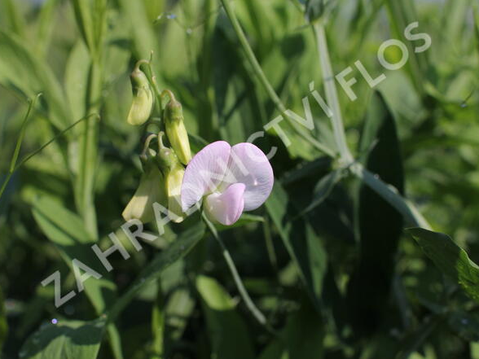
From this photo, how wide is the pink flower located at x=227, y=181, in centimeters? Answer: Close to 2.0 centimeters.
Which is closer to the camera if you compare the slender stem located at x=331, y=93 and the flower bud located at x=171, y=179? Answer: The flower bud is nearer.
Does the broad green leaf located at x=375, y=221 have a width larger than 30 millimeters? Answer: no
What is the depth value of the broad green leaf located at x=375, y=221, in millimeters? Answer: Somewhere near 246 millimeters.
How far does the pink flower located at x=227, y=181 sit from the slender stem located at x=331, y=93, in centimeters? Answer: approx 5.3 centimeters
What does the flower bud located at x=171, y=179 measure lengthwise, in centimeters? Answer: 2.0 centimeters, roughly.
